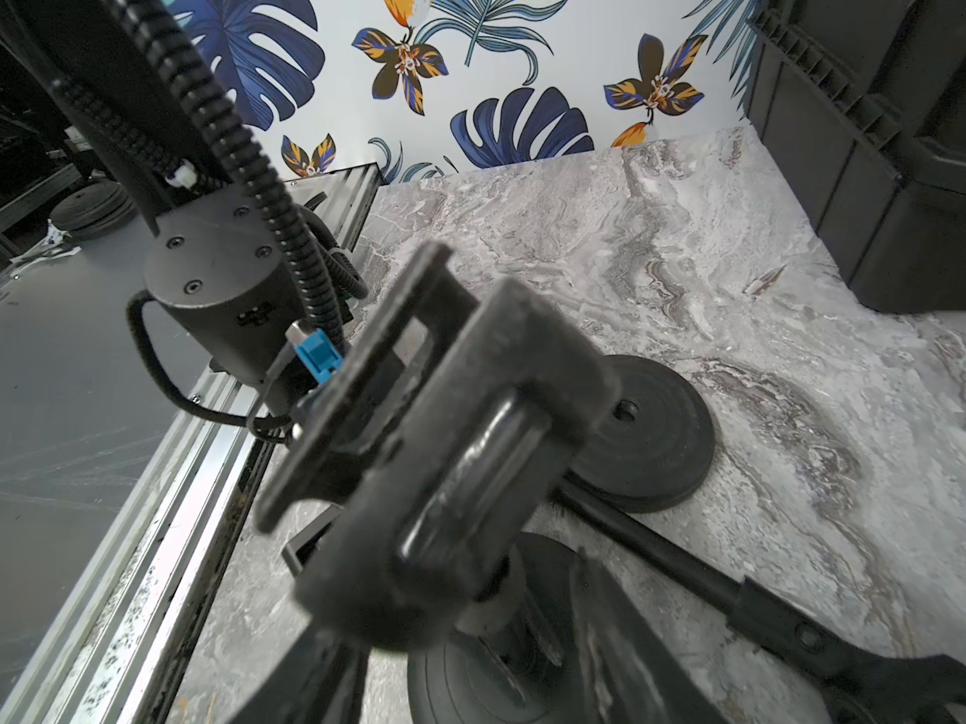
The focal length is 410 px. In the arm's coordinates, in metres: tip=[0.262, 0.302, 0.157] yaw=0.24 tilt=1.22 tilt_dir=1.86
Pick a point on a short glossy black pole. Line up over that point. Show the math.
Short glossy black pole: at (664, 552)
Going straight down, the gripper lands at: (515, 680)
Offset right in the image ≈ 0.083 m
Offset up in the image ≈ 0.050 m
Image right, in the arm's axes = (cos(yaw), sin(yaw)) = (cos(0.24), sin(0.24)) = (0.971, 0.238)
Image up, in the arm's axes = (-sin(yaw), cos(yaw)) = (-0.238, 0.971)
Move = offset right * image right + offset up * image up = 0.083 * (0.971, 0.238) + 0.050 * (-0.238, 0.971) = (0.069, 0.068) m
New position = tip + move = (0.262, 0.302) + (0.069, 0.068) = (0.331, 0.370) m
Length of the move = sqrt(0.069^2 + 0.068^2) = 0.097 m
Lined up before the move (within 0.02 m)? 0.097 >= 0.02, so no
